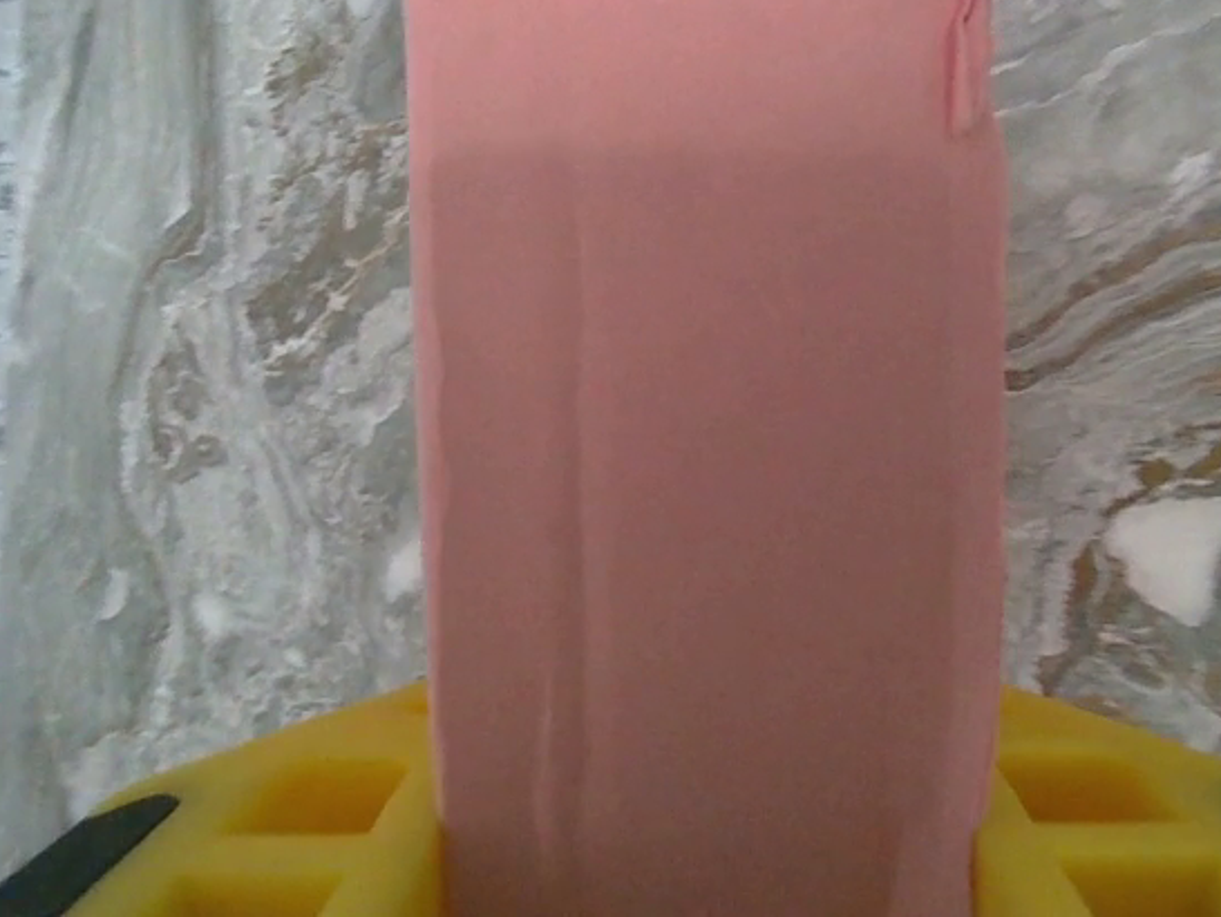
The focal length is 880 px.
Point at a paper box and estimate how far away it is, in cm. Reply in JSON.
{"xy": [705, 338], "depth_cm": 5.9}
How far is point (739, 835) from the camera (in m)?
0.061
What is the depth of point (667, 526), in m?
0.060
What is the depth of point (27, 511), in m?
0.368
